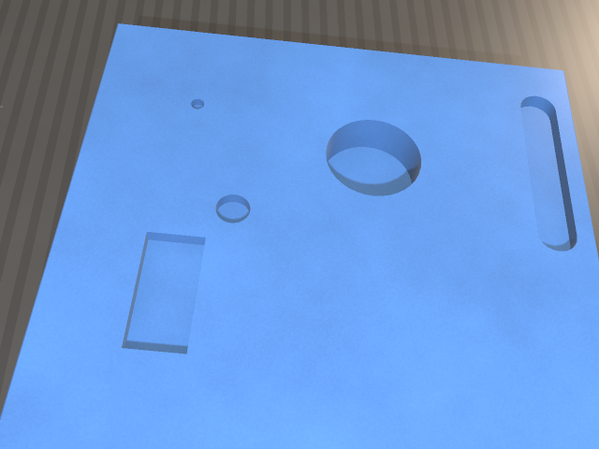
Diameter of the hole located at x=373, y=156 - 3.6 centimeters
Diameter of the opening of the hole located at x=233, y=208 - 1.2 centimeters
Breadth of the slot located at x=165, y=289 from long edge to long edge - 2.0 centimeters
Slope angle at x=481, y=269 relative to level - 0 deg
